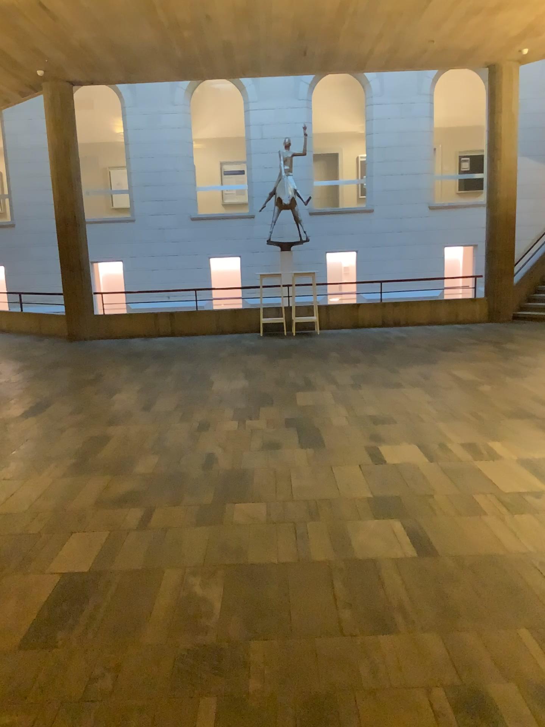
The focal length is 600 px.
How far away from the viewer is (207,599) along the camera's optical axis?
273cm

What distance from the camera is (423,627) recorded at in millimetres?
2471

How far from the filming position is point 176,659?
234 cm

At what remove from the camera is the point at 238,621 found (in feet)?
8.39

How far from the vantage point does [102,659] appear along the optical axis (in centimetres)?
236

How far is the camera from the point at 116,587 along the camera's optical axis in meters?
2.85

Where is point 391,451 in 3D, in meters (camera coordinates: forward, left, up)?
(4.58, -0.92, -0.73)

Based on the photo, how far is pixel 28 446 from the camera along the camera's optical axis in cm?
494

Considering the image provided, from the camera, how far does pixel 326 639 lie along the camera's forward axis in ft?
7.96

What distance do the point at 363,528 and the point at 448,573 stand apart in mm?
601

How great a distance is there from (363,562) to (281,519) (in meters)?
0.66

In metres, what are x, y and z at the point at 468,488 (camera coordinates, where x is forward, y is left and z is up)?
(3.84, -1.26, -0.85)

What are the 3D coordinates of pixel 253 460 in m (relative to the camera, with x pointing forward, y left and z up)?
(4.56, 0.14, -0.79)

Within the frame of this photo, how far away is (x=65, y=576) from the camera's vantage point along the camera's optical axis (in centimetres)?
296

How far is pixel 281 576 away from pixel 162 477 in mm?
1589

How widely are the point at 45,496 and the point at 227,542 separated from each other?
1.41m
